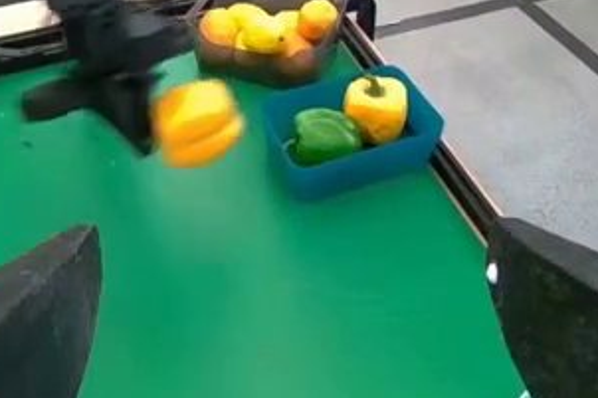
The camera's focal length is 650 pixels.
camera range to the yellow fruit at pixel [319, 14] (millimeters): 828
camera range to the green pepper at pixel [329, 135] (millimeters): 707
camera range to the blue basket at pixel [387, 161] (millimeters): 722
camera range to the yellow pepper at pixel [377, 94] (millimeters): 744
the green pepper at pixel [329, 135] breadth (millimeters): 75
